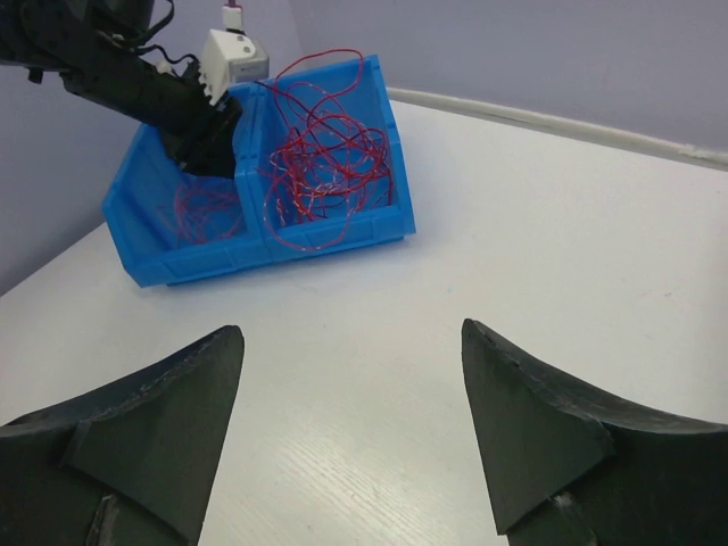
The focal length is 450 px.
Prompt: What's the as-the-crow-flies distance from the surface at column 149, row 347 to the surface at column 22, row 176?
[A] 0.726 m
[B] 0.461 m
[C] 0.293 m
[D] 0.186 m
Response: [C] 0.293 m

Prompt: How far is the surface at column 114, row 422 from the surface at column 27, row 33?
[A] 0.380 m
[B] 0.699 m
Response: [A] 0.380 m

Prompt: Estimate the camera's range to the surface at column 22, row 176.
[A] 0.271 m
[B] 0.544 m
Response: [B] 0.544 m

